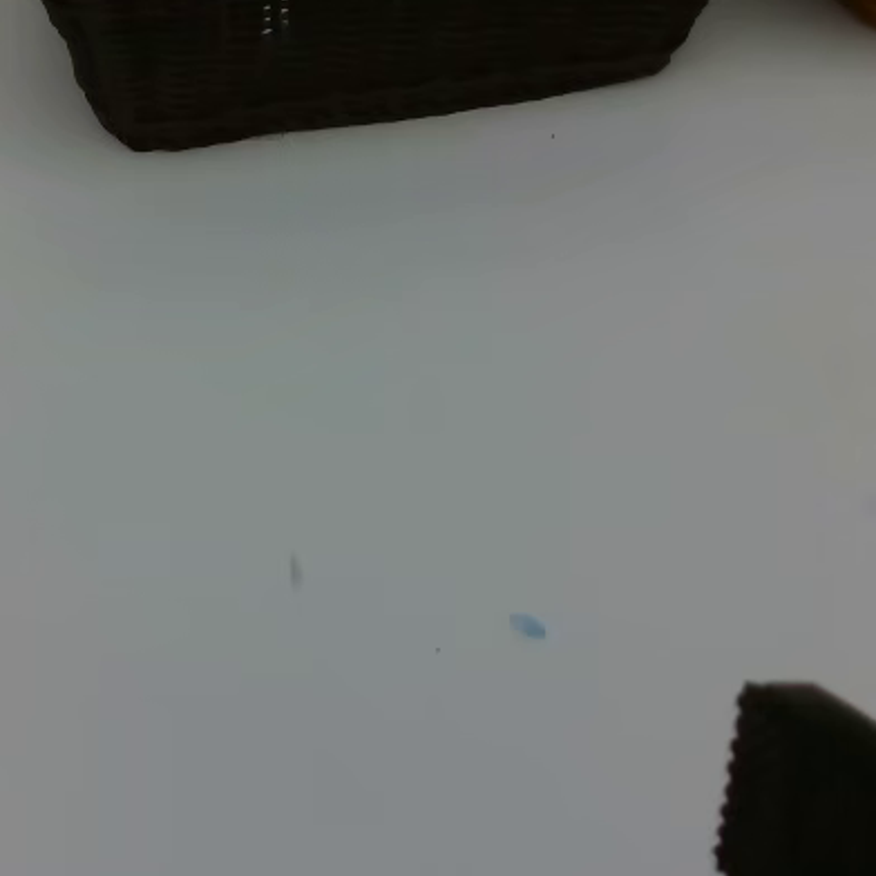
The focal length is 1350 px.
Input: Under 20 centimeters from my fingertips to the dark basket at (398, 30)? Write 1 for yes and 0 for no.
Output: 0
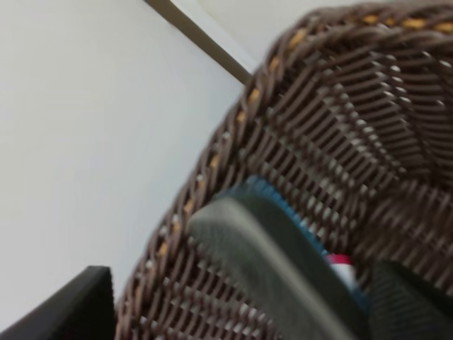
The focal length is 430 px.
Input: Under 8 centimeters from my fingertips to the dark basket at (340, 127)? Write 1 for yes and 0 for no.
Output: 0
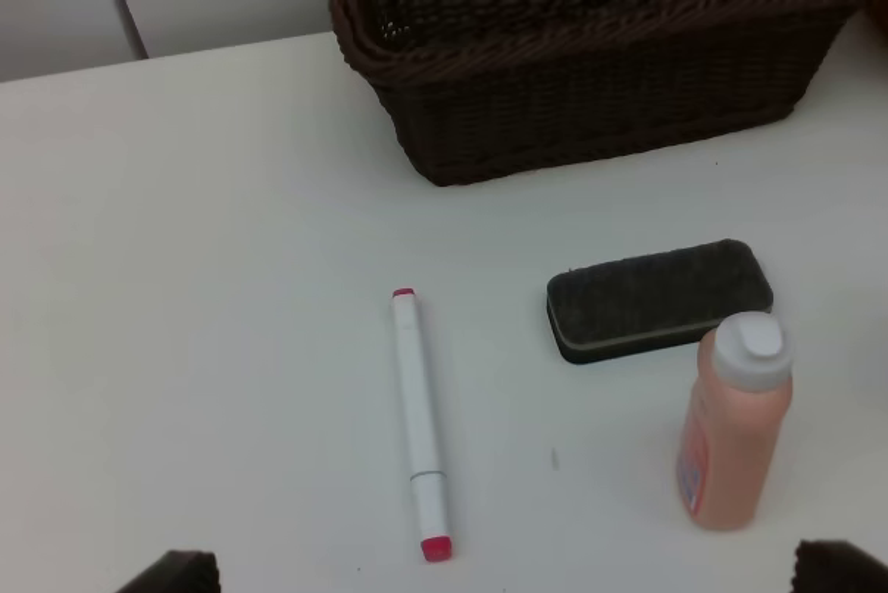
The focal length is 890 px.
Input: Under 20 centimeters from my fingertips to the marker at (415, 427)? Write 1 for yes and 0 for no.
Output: 0
